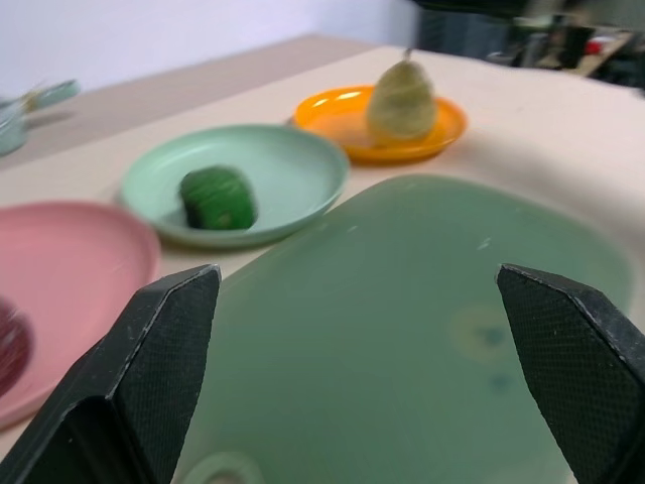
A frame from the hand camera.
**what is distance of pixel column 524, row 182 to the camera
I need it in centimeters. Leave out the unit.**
37.1

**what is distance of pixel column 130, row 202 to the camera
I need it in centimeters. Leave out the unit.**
31.3

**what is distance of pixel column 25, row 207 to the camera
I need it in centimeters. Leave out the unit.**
30.2

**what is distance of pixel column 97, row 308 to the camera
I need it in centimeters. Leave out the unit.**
24.2

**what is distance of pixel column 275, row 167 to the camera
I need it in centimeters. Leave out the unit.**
38.8

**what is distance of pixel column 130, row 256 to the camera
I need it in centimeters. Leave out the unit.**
27.7

